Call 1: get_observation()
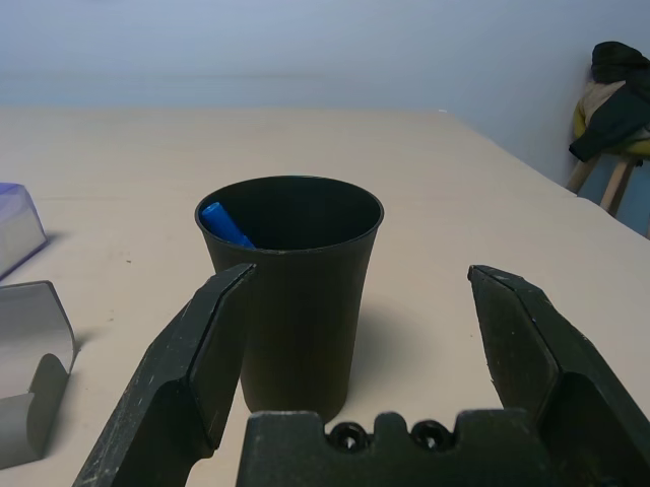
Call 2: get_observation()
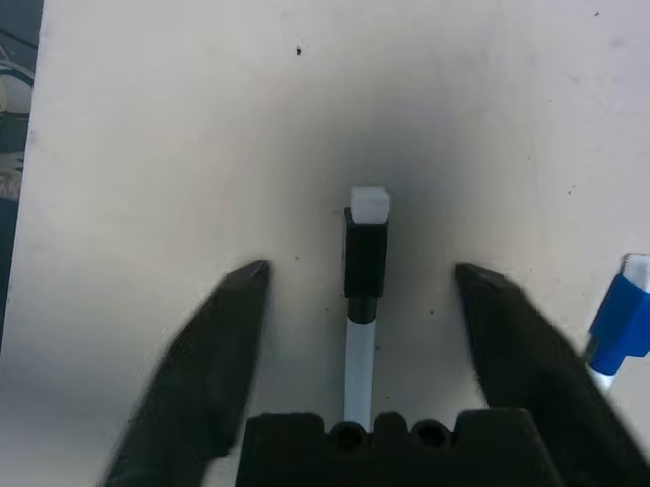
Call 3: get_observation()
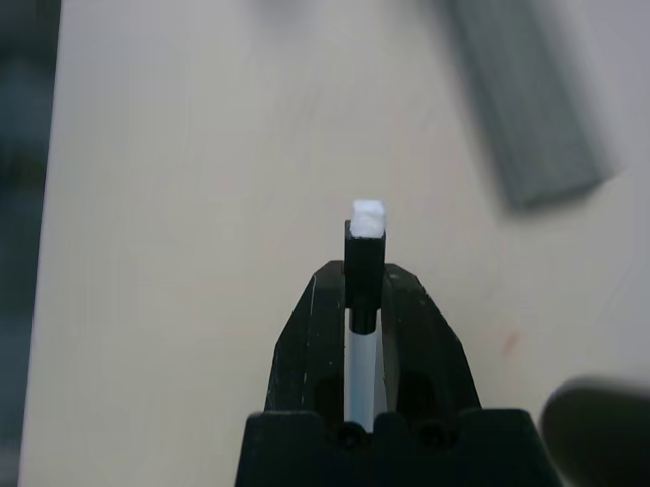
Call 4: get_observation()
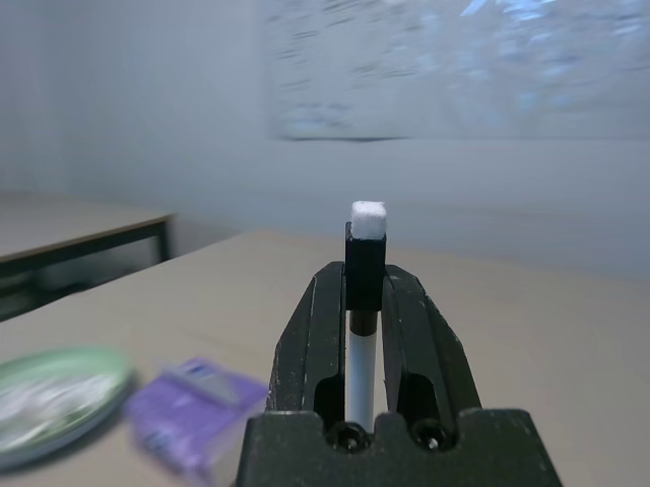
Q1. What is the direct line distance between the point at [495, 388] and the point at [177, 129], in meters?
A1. 1.790 meters

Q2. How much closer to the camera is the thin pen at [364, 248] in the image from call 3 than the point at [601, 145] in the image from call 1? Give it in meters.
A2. 1.069 meters

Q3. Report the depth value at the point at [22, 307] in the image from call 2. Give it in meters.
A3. 0.123 meters

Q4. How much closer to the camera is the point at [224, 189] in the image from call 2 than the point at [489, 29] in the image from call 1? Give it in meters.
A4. 1.196 meters

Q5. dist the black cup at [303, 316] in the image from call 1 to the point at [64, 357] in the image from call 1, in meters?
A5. 0.181 meters

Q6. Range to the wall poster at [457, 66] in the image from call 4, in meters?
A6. 1.226 meters

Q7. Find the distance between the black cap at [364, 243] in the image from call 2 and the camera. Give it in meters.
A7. 0.110 meters

